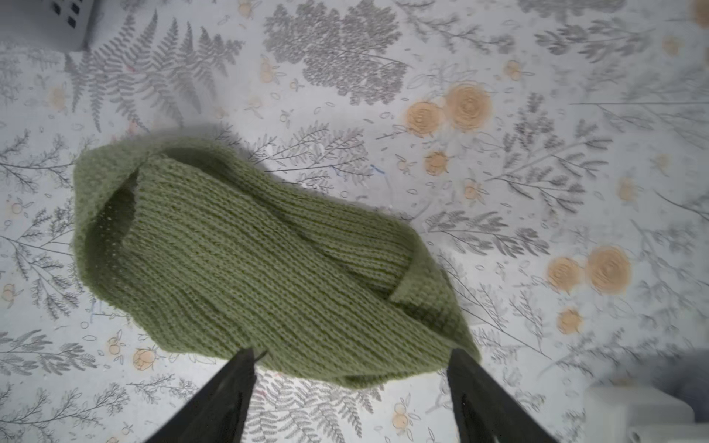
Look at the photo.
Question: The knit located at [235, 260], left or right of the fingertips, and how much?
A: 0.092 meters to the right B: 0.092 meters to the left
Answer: B

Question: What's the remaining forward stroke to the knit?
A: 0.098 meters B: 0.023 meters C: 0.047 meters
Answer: A

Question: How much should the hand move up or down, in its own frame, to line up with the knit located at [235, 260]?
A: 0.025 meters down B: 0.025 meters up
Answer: A

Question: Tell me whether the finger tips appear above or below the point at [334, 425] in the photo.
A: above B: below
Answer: A

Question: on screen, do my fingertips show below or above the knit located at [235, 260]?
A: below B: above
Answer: A

